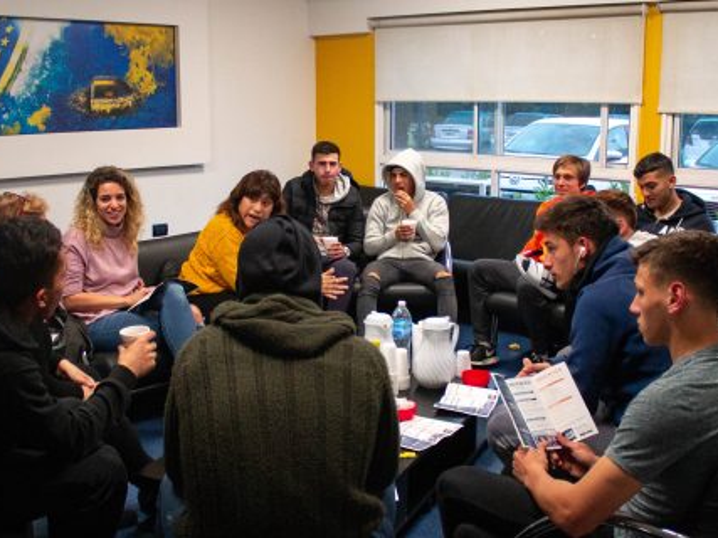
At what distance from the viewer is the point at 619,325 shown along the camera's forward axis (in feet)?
8.27

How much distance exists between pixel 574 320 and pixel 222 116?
14.5 ft

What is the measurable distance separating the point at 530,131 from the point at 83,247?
3.49m

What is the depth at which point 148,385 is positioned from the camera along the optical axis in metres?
3.87

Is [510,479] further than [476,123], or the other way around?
[476,123]

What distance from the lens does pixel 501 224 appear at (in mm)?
5680

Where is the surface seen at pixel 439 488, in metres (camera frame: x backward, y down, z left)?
(-2.32, 0.59, -0.22)

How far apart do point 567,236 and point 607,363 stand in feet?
1.44

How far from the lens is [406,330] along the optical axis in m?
3.69

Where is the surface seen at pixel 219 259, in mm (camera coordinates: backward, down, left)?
(-4215, -45, 685)

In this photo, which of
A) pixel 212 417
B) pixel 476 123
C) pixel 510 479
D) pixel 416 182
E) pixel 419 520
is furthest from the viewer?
pixel 476 123

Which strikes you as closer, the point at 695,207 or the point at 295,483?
the point at 295,483

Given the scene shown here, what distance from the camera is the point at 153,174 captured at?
6.02 m

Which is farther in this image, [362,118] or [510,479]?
[362,118]

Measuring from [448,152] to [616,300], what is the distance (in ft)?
14.0

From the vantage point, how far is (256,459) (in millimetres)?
1656

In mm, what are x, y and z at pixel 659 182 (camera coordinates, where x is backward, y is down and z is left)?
(-4408, -435, -1511)

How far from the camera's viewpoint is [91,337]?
12.5 ft

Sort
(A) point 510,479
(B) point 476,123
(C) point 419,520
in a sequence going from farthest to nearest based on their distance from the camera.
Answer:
(B) point 476,123 → (C) point 419,520 → (A) point 510,479

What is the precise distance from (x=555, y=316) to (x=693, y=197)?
94 cm

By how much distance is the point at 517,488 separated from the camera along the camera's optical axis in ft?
7.35

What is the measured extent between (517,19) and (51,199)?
3.33 meters

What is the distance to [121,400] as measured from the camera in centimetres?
241
